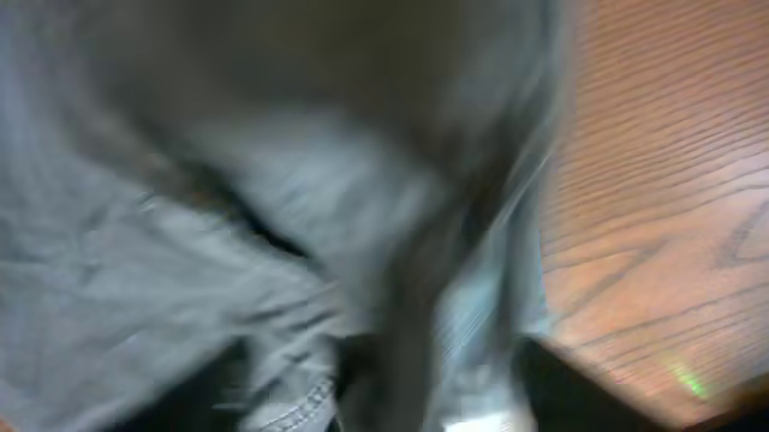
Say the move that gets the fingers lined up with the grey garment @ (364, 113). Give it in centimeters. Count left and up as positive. [+0.9, +3.9]
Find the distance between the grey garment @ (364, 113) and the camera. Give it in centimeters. 16.6
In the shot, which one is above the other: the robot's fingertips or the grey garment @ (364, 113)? the grey garment @ (364, 113)
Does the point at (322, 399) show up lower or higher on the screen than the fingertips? lower
